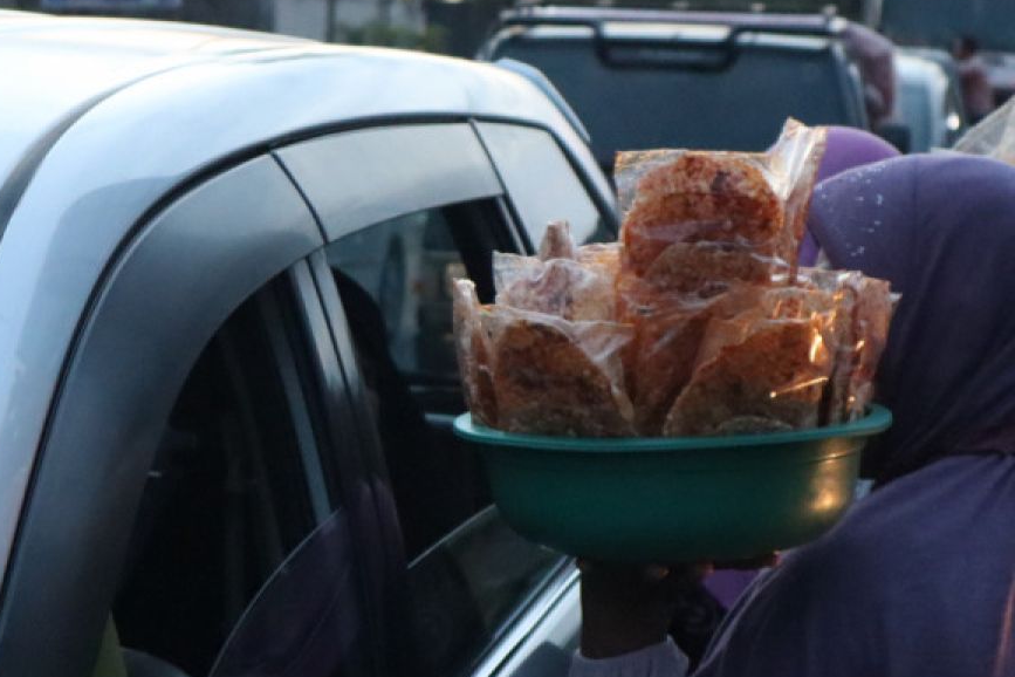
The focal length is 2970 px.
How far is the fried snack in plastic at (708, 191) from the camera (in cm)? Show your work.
Edge pixels: (614, 178), (817, 178)
True span ≈ 15.3 cm
Span in pixels = 817 − 614 = 203 px
Depth = focal length × true span ÷ span in pixels = 2970 × 15.3 ÷ 203 = 223.8 cm
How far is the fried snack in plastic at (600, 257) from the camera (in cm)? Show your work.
Edge pixels: (577, 258), (619, 258)
True span ≈ 3.4 cm
Span in pixels = 619 − 577 = 42 px
Depth = focal length × true span ÷ span in pixels = 2970 × 3.4 ÷ 42 = 240.4 cm
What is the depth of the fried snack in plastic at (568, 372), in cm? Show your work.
Edge pixels: (489, 372), (623, 372)
True span ≈ 10.0 cm
Span in pixels = 623 − 489 = 134 px
Depth = focal length × true span ÷ span in pixels = 2970 × 10.0 ÷ 134 = 221.6 cm
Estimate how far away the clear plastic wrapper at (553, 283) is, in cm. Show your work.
Edge pixels: (494, 284), (615, 292)
True span ≈ 9.2 cm
Span in pixels = √((615 − 494)² + (292 − 284)²) = 121 px
Depth = focal length × true span ÷ span in pixels = 2970 × 9.2 ÷ 121 = 225.8 cm
